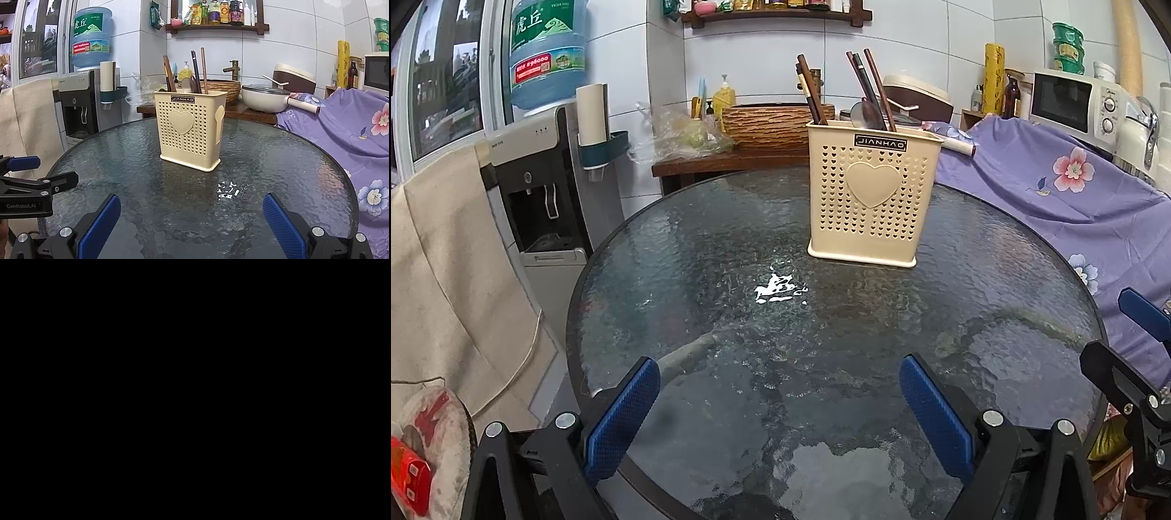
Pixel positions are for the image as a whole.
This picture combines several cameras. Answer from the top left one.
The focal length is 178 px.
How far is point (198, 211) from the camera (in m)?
0.256
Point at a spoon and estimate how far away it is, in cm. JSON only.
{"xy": [188, 84], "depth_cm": 37.2}
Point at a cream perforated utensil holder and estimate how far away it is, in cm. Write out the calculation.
Pixel: (191, 134)
Edge pixels: (157, 122), (223, 129)
Size in pixels = √((223 - 157)² + (129 - 122)²) = 66 px
Real size ≈ 14.0 cm
Depth = focal length · real size / size in pixels = 178 · 14.0 / 66 = 37.8 cm
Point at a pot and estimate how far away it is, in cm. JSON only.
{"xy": [266, 96], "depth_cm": 81.0}
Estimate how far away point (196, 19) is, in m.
1.057
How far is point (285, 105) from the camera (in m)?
0.817
